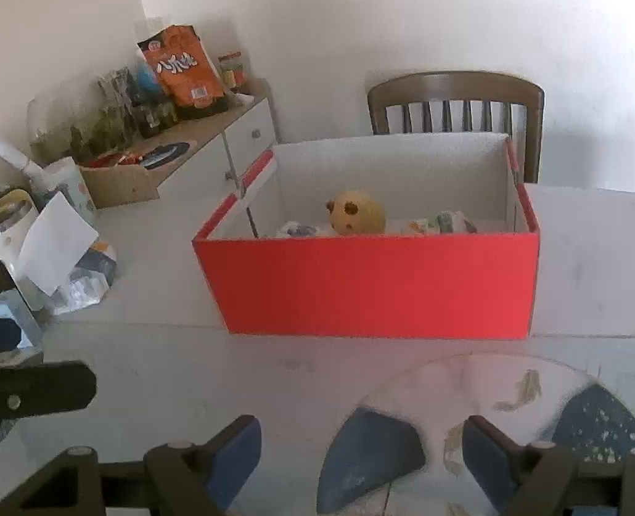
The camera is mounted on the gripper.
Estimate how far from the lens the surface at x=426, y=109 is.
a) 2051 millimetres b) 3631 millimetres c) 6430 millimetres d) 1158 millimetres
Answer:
d
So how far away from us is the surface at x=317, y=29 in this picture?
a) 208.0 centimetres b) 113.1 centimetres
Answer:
b
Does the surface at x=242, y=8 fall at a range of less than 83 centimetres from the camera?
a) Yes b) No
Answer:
b
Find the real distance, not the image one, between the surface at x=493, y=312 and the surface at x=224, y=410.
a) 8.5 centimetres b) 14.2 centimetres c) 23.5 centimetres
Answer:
c
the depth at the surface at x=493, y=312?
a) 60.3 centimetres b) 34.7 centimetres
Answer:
b
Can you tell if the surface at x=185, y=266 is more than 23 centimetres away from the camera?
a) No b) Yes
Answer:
b
